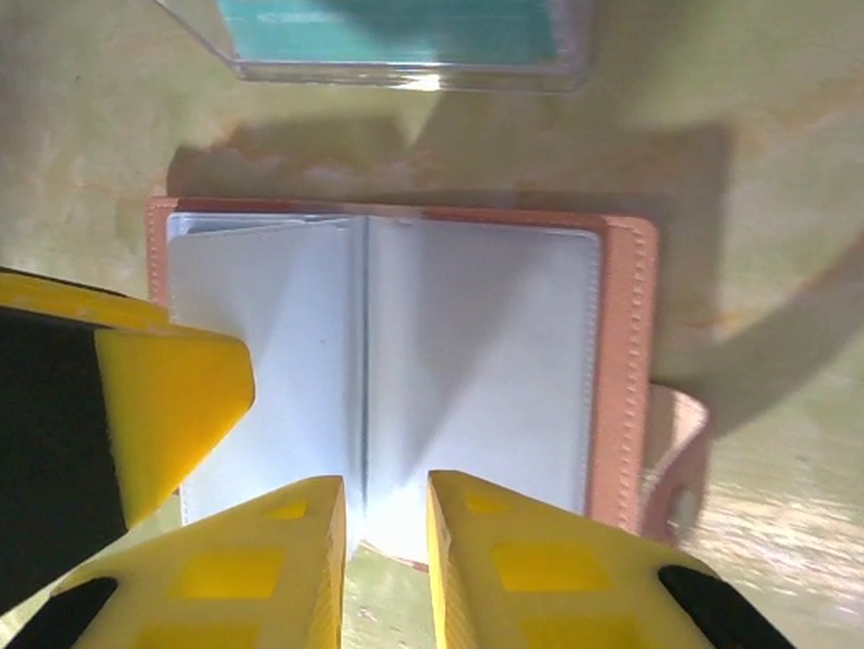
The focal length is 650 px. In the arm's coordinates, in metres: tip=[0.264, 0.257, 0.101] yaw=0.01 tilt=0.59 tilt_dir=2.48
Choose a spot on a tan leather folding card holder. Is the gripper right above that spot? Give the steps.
Tan leather folding card holder: pixel (626, 351)
Spot straight below the gripper: (533, 366)
Gap right in the image ≈ 0.022 m
Gap up in the image ≈ 0.005 m
Image right, in the arm's axes = (cos(yaw), sin(yaw)) = (cos(0.01), sin(0.01)) = (1.000, 0.010)
Image up, in the arm's axes = (-sin(yaw), cos(yaw)) = (-0.010, 1.000)
Move = gap right · image right + gap up · image up = 0.022 · (1.000, 0.010) + 0.005 · (-0.010, 1.000) = (0.022, 0.005) m
New position = tip + move = (0.264, 0.257) + (0.022, 0.005) = (0.286, 0.262) m
Distance to move = √(0.022² + 0.005²) = 0.023 m
Lined up (within 0.02 m)? 0.023 ≥ 0.02, so no
